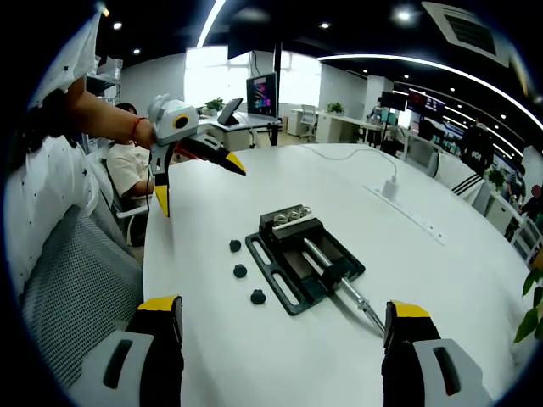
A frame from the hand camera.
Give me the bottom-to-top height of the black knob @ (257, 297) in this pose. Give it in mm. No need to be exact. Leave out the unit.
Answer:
15
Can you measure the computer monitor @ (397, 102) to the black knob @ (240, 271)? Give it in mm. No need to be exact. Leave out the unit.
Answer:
3704
